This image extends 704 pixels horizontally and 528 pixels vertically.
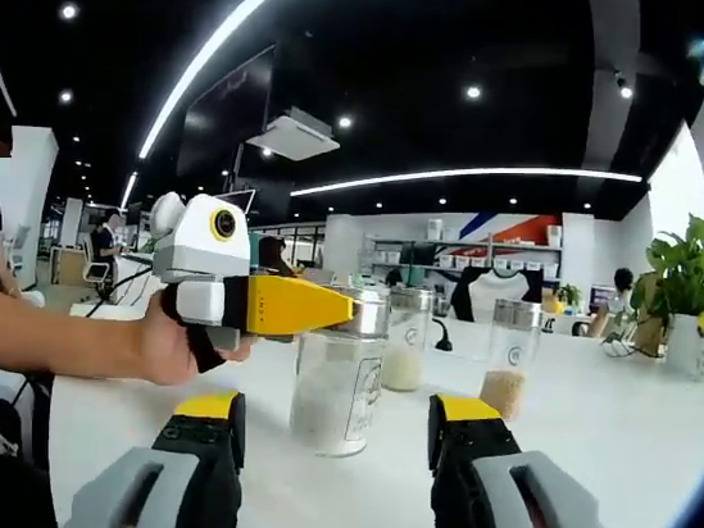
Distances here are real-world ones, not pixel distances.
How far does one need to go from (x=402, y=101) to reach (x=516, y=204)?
10.643 ft

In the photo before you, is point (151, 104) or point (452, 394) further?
point (151, 104)

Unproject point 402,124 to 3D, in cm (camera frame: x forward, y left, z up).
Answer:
(323.7, -68.3, 185.8)

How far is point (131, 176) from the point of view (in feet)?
14.40

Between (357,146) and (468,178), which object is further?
(468,178)

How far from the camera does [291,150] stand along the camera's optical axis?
3.38 metres

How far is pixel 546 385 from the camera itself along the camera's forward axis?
29.5 centimetres

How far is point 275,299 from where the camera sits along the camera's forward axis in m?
0.11

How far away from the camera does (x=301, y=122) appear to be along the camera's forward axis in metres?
2.76

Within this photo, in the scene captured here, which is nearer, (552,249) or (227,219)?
(227,219)

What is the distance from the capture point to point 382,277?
5740mm

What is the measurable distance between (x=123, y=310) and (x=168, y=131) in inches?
169.53

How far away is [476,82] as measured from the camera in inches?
83.25

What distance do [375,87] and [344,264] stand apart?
3.93m

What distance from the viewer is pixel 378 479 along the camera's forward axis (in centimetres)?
13.0

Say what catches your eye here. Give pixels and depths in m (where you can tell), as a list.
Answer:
- white table (648,442)
- seasoning bottle (336,392): 0.117 m
- potted plant (695,276)

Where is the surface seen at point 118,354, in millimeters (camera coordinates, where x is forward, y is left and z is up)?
(143, 181, -69)

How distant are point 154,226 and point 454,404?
0.742ft
